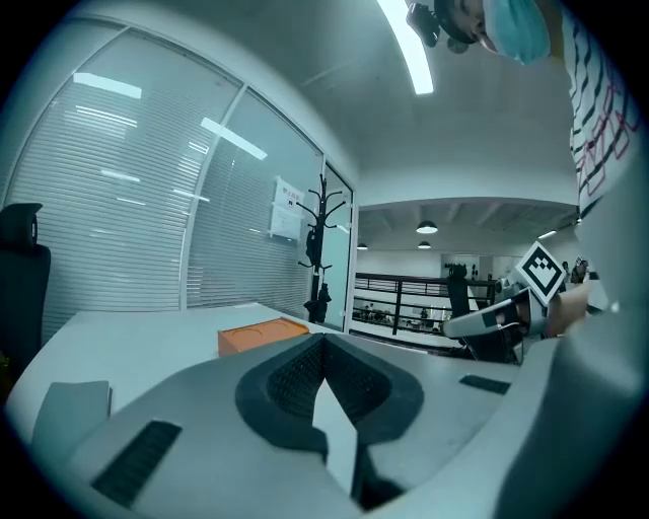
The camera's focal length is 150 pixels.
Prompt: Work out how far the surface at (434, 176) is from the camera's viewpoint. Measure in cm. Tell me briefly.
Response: The surface at (434, 176) appears at a camera distance of 193.7 centimetres.

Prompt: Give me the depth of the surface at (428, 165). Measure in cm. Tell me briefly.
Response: The camera sees the surface at (428, 165) at a depth of 200.4 centimetres.

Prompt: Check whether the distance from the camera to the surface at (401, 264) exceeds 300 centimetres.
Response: Yes.

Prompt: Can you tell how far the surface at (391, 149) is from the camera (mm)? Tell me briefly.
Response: The surface at (391, 149) has a depth from the camera of 2381 millimetres.

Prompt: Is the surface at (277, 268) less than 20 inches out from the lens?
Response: No.

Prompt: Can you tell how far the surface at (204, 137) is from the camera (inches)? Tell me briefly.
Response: Seen from the camera, the surface at (204, 137) lies at a depth of 24.5 inches.

